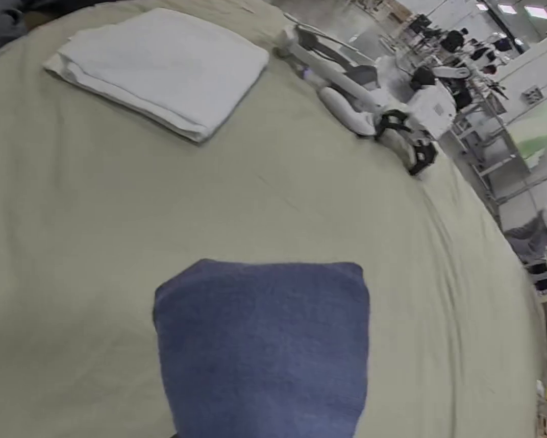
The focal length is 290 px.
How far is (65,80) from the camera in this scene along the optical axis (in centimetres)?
29.3

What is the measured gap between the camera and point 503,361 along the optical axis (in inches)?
21.42

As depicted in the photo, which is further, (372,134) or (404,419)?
(372,134)

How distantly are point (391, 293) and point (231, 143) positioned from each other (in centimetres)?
30.7

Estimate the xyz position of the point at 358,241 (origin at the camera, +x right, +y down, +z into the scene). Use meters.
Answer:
(0.124, 0.029, 0.409)

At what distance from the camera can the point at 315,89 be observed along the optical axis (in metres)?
0.557

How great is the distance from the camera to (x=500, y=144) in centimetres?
357.9

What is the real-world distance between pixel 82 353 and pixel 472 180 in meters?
3.823

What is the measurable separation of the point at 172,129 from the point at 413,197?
49.7 cm

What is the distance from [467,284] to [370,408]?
45.1 centimetres

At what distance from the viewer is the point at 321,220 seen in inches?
15.24

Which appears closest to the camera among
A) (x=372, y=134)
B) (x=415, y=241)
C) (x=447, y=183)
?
(x=415, y=241)

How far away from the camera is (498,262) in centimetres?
80.2

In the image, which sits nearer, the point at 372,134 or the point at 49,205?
the point at 49,205

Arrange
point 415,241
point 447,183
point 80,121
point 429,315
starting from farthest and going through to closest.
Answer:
1. point 447,183
2. point 415,241
3. point 429,315
4. point 80,121

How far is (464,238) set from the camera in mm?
673

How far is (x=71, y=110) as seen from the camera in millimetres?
279

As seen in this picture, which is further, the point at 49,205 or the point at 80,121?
the point at 80,121

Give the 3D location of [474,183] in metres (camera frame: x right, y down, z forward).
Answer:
(2.409, -0.563, 3.004)

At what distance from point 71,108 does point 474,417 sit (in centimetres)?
82.1

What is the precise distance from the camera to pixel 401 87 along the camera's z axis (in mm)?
3201

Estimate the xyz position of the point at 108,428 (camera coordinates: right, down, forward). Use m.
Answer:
(-0.127, 0.150, 0.152)

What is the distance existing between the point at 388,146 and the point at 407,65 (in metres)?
4.281
